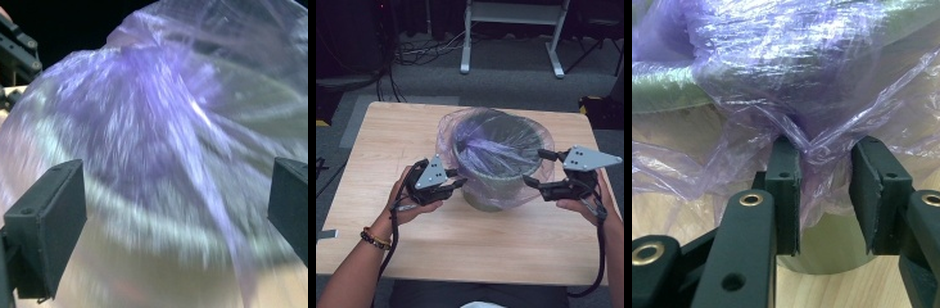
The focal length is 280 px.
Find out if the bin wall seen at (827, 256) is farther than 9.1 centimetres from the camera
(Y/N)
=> Y
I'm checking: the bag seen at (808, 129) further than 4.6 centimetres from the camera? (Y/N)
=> Y
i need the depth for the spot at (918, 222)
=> approximately 6.7 centimetres
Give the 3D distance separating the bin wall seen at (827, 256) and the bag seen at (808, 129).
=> approximately 13.5 centimetres
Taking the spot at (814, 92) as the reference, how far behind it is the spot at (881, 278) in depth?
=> approximately 11.7 centimetres
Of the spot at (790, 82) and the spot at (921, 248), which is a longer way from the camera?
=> the spot at (790, 82)
